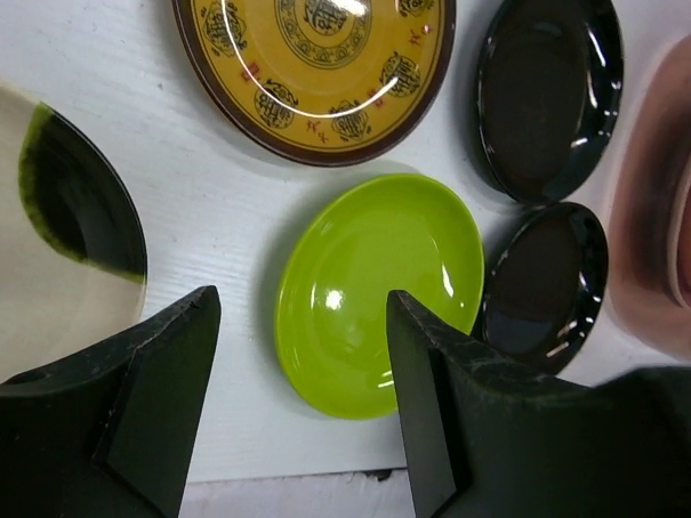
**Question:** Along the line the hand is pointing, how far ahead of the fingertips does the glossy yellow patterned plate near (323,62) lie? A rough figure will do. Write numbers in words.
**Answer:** fourteen centimetres

